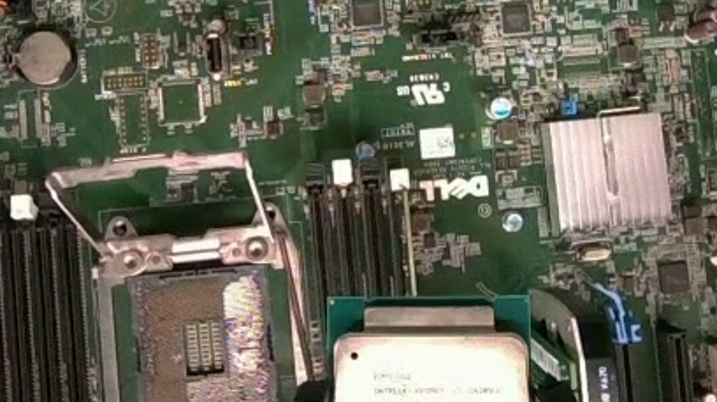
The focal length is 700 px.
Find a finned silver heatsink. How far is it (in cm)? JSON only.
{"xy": [605, 172], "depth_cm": 26.3}
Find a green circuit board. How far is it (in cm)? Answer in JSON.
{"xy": [371, 67], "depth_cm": 26.9}
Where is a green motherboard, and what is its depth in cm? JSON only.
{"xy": [394, 111], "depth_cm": 26.9}
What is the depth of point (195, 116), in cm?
26.5
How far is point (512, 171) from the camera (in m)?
0.270
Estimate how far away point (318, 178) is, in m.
0.262
